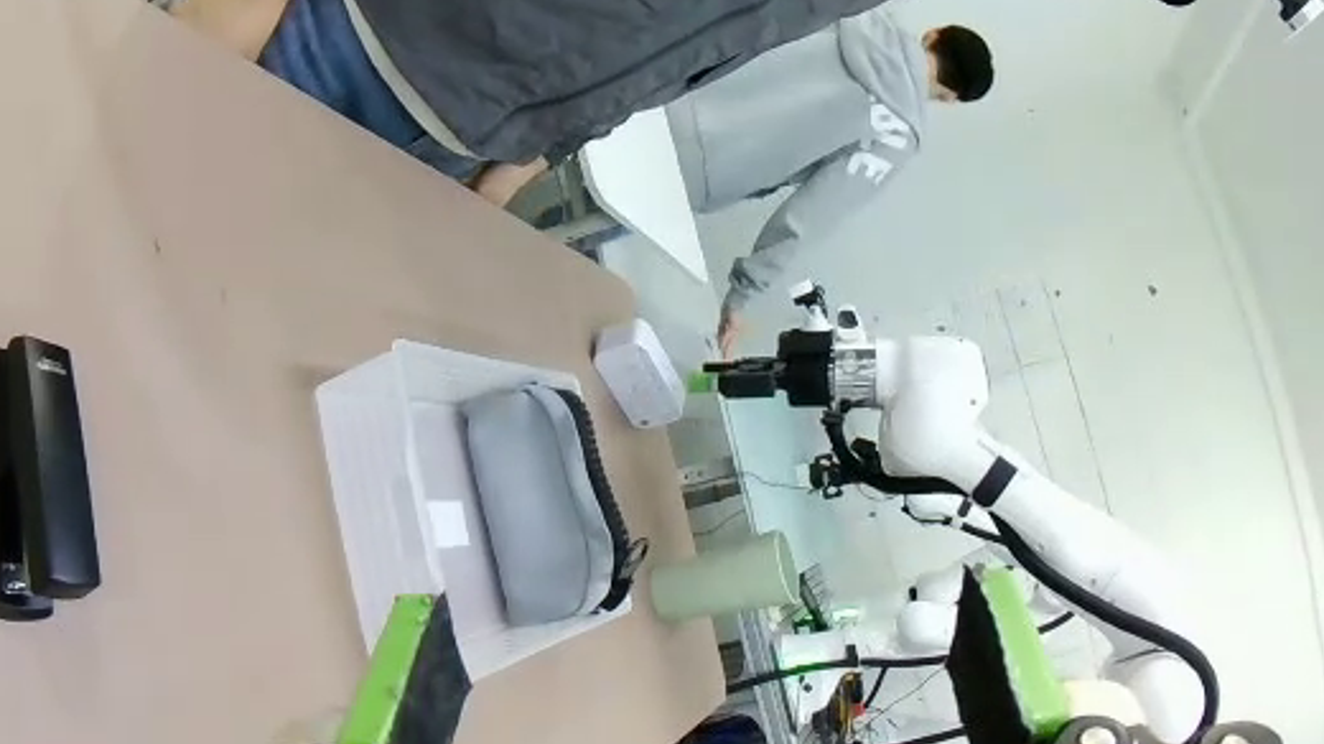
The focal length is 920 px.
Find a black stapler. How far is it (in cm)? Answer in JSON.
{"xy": [39, 543], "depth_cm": 30.4}
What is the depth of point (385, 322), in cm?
69.4
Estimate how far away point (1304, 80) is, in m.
2.400
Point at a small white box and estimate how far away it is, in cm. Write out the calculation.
Pixel: (632, 365)
Edge pixels: (612, 390), (667, 360)
Size in the image = sqrt((667 - 612)^2 + (390 - 360)^2) = 63 px
True size: about 7.9 cm
Depth = focal length * true size / size in the image = 920 * 7.9 / 63 = 115.4 cm
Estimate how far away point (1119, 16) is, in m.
2.919
